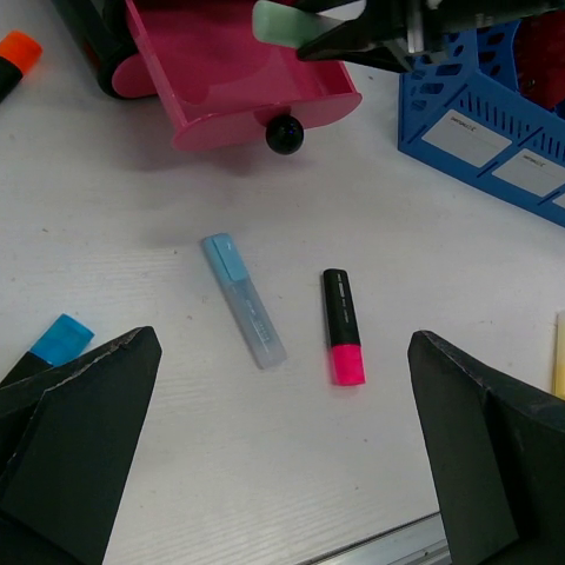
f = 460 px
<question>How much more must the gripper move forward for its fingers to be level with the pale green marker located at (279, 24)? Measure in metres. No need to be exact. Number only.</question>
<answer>0.23</answer>
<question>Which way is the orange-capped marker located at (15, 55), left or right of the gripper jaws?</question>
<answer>left</answer>
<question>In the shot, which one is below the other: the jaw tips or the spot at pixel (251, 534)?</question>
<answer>the spot at pixel (251, 534)</answer>
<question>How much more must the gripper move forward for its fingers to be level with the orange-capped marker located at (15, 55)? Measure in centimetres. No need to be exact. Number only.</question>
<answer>28</answer>
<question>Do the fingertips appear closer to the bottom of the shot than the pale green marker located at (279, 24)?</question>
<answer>yes</answer>
